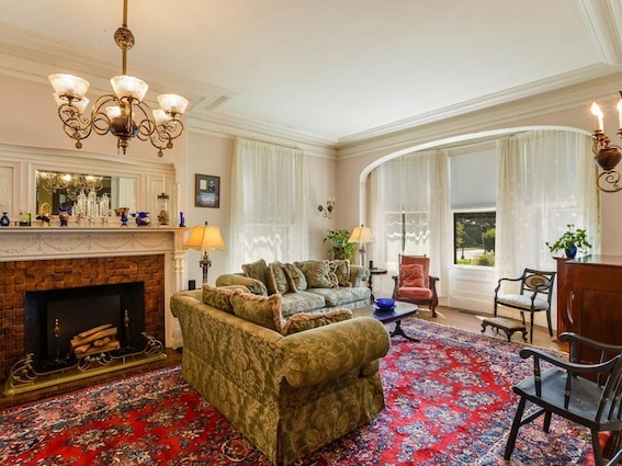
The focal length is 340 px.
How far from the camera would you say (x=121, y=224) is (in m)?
3.95

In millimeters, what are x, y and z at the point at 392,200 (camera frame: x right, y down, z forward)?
(1620, -659, 6839)

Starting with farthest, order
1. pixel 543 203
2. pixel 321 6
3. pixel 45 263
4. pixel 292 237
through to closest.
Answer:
pixel 292 237 → pixel 543 203 → pixel 45 263 → pixel 321 6

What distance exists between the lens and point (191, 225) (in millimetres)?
5022

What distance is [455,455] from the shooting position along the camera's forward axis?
89.3 inches

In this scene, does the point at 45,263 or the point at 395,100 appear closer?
the point at 45,263

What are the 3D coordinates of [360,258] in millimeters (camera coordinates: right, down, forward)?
(1009, 522, 7001)

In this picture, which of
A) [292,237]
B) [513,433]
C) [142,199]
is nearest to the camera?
[513,433]

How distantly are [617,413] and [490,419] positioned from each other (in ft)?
2.98

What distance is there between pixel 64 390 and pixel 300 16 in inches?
156

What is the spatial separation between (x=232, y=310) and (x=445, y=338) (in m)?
3.14

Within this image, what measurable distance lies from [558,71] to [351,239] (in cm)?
380

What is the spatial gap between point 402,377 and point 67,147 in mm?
4229

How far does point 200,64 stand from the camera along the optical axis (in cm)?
360

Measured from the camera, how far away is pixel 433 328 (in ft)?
16.3

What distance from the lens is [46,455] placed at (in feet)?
7.18

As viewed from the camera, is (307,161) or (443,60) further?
(307,161)

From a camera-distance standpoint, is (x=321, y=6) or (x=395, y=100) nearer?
(x=321, y=6)

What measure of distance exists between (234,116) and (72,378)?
4.05 metres

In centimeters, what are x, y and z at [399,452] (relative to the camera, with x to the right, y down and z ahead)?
(59, 146, 227)

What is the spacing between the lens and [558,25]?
3.03 metres

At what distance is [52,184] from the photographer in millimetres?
3539

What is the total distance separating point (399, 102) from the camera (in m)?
4.83
